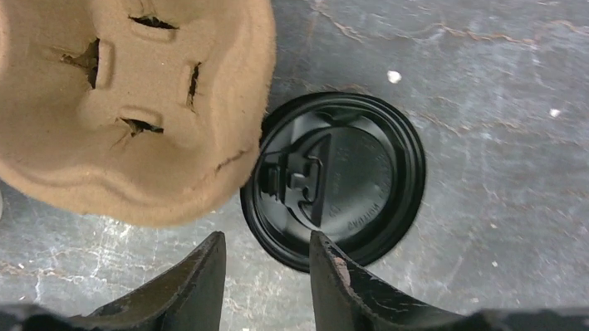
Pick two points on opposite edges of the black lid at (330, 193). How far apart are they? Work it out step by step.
Actual span ~ 9.3 cm
Opposite edges: (305, 271), (364, 95)
Apparent span = sqrt((364 - 305)**2 + (271 - 95)**2) = 186 px
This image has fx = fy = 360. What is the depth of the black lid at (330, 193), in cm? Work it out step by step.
Distance = focal length * actual span / apparent span = 360 * 9.3 / 186 = 18.0 cm
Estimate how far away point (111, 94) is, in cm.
16.2
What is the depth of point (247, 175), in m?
0.133
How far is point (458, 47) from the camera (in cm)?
19.6
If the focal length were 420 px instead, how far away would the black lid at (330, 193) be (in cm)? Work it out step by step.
Distance = focal length * actual span / apparent span = 420 * 9.3 / 186 = 21.0 cm
